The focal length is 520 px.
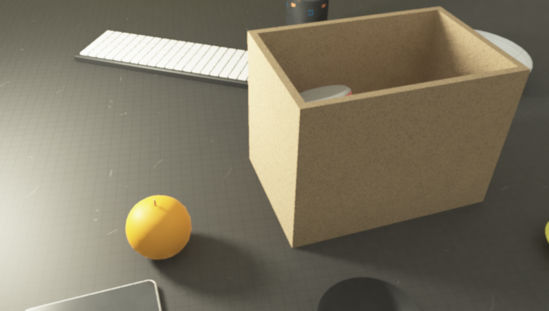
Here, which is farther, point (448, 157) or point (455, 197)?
point (455, 197)

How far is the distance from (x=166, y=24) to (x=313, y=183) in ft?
2.469

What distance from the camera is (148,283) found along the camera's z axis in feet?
2.088

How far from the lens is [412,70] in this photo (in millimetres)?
829

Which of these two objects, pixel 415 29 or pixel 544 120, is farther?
pixel 544 120

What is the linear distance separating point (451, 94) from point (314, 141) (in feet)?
0.573

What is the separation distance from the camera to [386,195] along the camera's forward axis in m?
0.693

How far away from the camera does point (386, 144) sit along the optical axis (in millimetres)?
634

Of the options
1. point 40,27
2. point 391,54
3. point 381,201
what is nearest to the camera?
point 381,201

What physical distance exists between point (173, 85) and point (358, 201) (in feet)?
1.616

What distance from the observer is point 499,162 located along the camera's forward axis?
0.845m

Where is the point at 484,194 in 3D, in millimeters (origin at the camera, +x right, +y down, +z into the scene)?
(306, 56, 763)

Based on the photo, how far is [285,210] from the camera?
694mm

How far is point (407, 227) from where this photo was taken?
729 millimetres

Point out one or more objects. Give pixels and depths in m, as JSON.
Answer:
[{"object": "keyboard", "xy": [168, 58], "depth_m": 1.065}]

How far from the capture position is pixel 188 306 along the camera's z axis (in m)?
0.621

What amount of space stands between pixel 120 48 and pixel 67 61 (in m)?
0.111

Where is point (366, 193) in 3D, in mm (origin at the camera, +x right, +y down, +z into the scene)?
(119, 49, 677)
